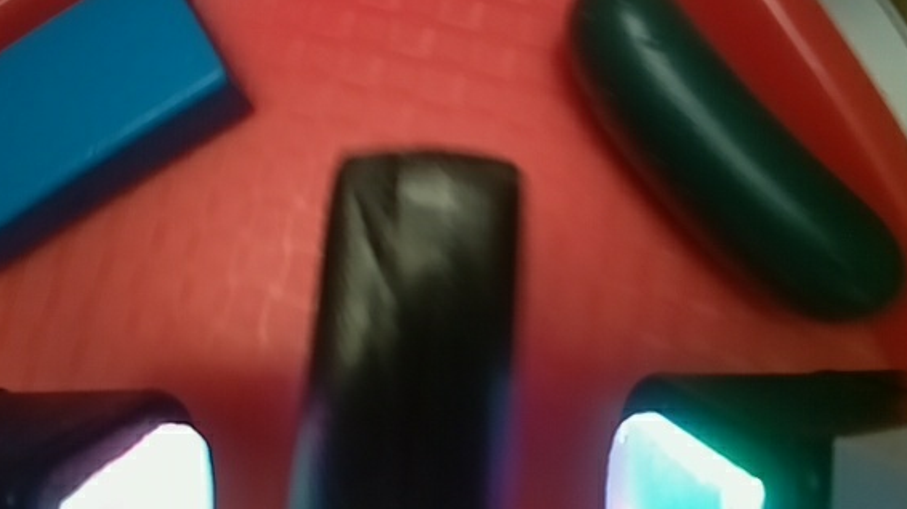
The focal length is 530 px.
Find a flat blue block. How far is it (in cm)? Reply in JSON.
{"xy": [60, 125], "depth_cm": 8.8}
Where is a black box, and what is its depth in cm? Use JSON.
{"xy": [411, 373], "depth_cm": 5.6}
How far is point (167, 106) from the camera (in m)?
0.089
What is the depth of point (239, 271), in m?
0.098
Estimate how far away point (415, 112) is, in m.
0.103
